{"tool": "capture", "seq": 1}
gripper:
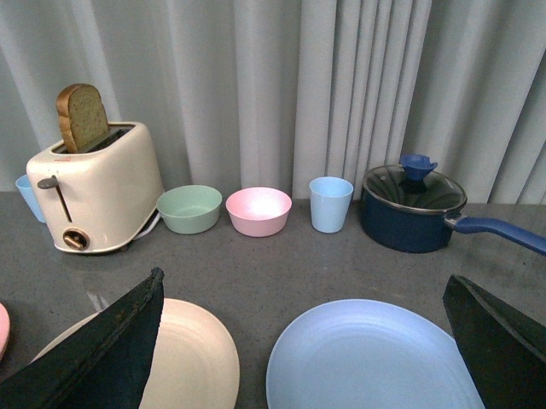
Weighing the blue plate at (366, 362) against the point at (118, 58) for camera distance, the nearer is the blue plate at (366, 362).
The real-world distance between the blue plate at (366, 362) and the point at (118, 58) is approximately 60.8 cm.
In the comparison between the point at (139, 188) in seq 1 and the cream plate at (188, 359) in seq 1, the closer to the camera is the cream plate at (188, 359) in seq 1.
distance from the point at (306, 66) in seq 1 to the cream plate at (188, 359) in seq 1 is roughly 47.7 cm
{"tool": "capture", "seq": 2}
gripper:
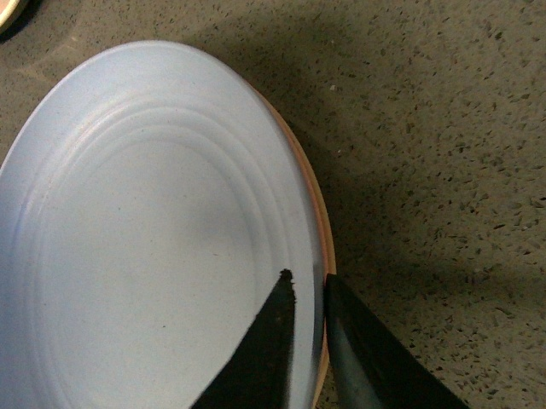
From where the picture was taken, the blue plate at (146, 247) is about 16.5 cm away.
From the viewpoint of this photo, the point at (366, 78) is 15.0 cm away.
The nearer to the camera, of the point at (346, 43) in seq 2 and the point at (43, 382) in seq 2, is the point at (346, 43) in seq 2.
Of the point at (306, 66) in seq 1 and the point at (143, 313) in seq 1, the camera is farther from the point at (306, 66) in seq 1.
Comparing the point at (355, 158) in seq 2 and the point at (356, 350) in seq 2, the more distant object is the point at (355, 158) in seq 2.
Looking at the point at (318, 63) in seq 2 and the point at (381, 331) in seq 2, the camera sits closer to the point at (381, 331) in seq 2.
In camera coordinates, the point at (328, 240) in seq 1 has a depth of 58.4 cm.
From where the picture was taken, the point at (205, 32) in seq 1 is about 56.4 cm away.
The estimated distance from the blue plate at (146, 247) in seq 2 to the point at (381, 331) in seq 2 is 12.6 cm.
